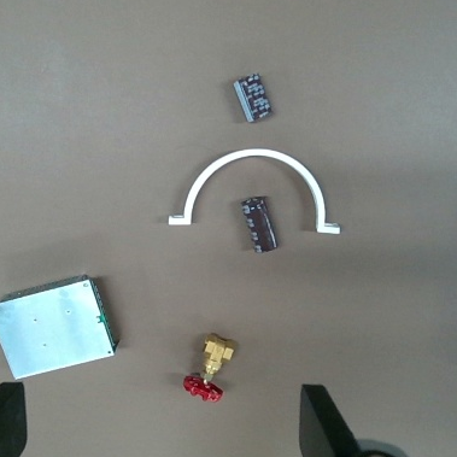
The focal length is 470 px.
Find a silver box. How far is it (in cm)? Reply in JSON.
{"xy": [50, 324], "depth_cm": 55.4}
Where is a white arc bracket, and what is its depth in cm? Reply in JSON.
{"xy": [176, 221], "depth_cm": 53.9}
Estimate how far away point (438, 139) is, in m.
0.540
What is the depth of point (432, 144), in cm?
54.1
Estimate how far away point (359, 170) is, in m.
0.549
